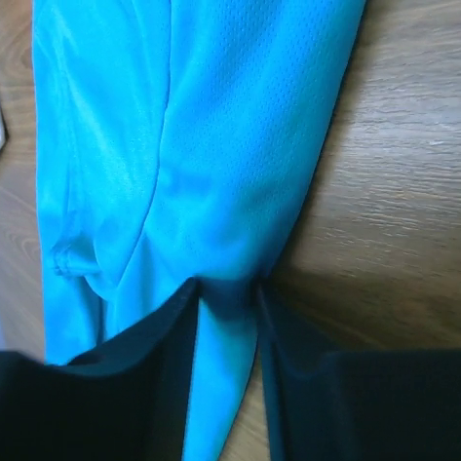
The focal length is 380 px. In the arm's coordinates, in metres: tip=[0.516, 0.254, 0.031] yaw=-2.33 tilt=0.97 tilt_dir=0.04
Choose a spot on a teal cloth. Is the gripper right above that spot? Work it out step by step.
Teal cloth: at (185, 111)
Where the gripper would land: (225, 286)
Gap right in the image: about -0.004 m
Gap up in the image: about 0.065 m
Image right, in the arm's axes = (cos(yaw), sin(yaw)) = (cos(-2.33), sin(-2.33)) = (-0.688, -0.725)
Image up, in the arm's axes = (-sin(yaw), cos(yaw)) = (0.725, -0.688)
Move = gap right * image right + gap up * image up = -0.004 * (-0.688, -0.725) + 0.065 * (0.725, -0.688) = (0.050, -0.042) m
Goal = tip + move = (0.516, 0.254) + (0.050, -0.042) = (0.566, 0.212) m
Distance to move = sqrt(0.050^2 + (-0.042)^2) = 0.065 m
Lined up (within 0.02 m)? 0.065 >= 0.02, so no
